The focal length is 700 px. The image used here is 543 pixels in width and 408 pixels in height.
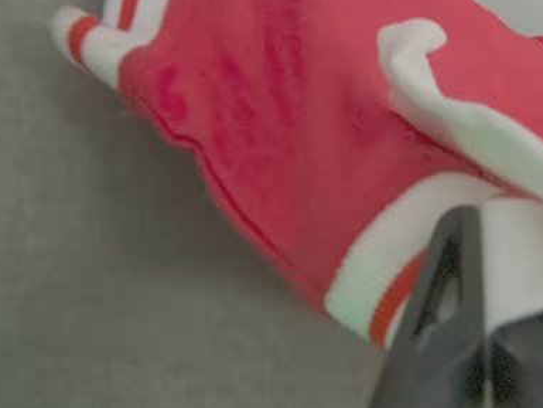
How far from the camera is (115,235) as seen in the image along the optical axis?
168 mm

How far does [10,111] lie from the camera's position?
0.17 meters

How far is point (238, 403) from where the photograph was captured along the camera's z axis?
6.53 inches

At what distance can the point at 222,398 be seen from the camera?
165 millimetres

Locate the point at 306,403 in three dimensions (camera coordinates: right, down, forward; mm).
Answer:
(9, 47, 175)

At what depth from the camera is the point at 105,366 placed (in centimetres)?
15.5

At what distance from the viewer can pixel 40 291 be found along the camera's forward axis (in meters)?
0.15

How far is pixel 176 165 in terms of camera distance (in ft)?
0.61

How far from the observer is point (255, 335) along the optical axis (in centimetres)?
17.5

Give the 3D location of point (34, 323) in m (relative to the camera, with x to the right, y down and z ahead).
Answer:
(-0.043, 0.022, 0.152)

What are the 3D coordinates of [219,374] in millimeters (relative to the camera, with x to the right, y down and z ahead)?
(-10, 37, 167)

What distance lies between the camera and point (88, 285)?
16.1cm

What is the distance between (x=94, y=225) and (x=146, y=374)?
1.32 inches
